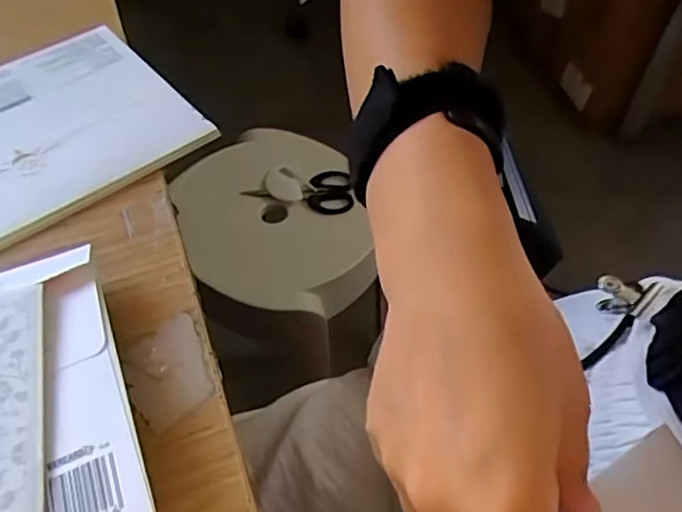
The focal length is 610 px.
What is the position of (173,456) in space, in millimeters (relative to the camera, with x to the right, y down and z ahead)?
(-60, 72, 220)

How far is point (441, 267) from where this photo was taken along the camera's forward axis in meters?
0.188

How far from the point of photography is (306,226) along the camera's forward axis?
0.709m

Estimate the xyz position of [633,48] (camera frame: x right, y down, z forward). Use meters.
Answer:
(0.693, -0.491, 1.431)

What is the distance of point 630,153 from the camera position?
1346 millimetres

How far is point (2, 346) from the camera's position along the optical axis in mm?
222

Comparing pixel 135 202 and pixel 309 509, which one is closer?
pixel 135 202

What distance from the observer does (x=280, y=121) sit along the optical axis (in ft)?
7.010

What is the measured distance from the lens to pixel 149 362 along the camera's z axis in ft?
0.798

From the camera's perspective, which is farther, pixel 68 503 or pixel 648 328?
pixel 648 328

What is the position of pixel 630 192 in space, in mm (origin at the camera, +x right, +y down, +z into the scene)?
(560, -123, 1170)

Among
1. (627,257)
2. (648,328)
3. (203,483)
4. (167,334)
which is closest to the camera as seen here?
(203,483)

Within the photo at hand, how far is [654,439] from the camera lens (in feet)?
0.891

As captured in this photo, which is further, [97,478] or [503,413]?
[97,478]

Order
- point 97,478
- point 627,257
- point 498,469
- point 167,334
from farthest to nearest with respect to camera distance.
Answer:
1. point 627,257
2. point 167,334
3. point 97,478
4. point 498,469

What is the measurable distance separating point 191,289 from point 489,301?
5.42 inches

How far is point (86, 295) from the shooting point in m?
0.241

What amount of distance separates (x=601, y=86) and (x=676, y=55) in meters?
0.194

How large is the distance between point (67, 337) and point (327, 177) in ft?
1.738

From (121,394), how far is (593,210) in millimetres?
1089

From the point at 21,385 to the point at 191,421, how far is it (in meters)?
0.060

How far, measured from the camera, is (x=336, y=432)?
1.299 feet
